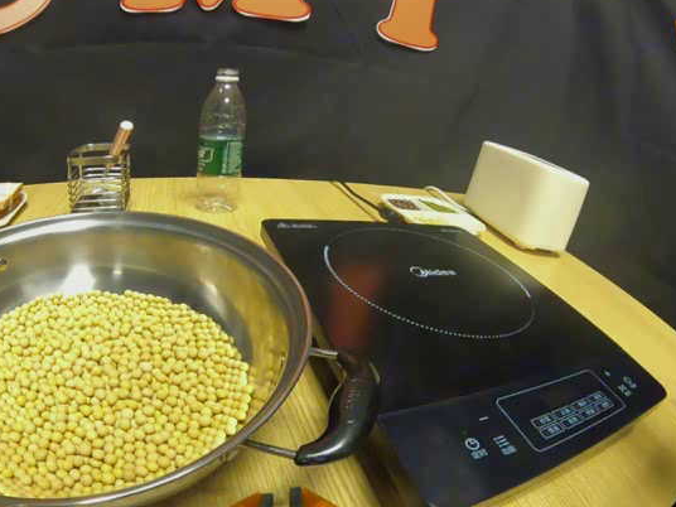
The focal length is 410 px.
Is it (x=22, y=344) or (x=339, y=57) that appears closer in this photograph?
(x=22, y=344)

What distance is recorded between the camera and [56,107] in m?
0.61

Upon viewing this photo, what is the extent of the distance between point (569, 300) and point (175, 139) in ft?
2.51

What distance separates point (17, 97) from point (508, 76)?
1.12 metres

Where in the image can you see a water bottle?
[221,144]

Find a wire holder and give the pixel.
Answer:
[97, 175]

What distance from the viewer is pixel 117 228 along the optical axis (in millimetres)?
298

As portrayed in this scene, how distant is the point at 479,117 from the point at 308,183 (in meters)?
0.50

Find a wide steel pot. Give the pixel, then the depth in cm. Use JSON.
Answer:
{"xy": [279, 302], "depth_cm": 24.1}

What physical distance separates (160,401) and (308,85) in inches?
29.92

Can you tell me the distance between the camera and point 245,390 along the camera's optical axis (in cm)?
21.7

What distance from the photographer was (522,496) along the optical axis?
190 millimetres

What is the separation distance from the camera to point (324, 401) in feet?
0.82

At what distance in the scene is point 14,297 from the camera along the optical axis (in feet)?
0.80

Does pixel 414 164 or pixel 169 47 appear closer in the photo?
pixel 169 47

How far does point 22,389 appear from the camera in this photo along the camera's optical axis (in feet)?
0.58

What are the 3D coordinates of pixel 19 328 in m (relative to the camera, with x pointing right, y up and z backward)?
(-0.231, -0.056, -0.222)

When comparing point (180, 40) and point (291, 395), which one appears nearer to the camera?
point (291, 395)

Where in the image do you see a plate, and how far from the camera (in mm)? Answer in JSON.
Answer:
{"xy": [14, 211], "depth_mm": 439}

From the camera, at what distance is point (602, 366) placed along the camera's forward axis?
27.2 centimetres

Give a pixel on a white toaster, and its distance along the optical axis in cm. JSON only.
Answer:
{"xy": [527, 194], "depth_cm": 59.6}

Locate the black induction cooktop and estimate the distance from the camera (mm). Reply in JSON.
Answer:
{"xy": [467, 346], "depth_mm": 268}

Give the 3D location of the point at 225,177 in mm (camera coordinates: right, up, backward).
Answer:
(-154, 125, -542)
